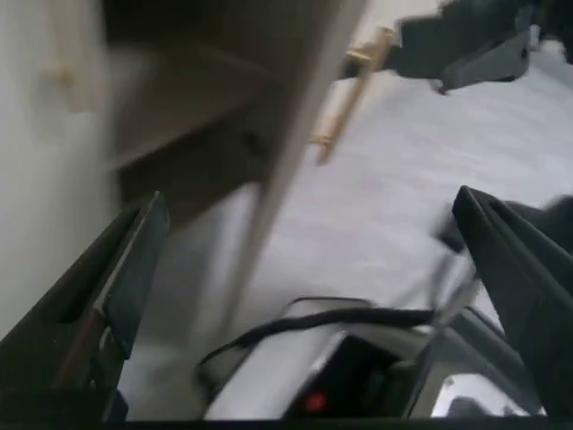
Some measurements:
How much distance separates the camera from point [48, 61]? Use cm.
Approx. 39.3cm.
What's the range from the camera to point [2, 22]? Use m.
Approx. 0.338m.
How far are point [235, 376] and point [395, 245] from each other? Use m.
Approx. 0.665m.
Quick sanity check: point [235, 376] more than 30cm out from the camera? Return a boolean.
True
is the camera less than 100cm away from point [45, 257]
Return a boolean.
True
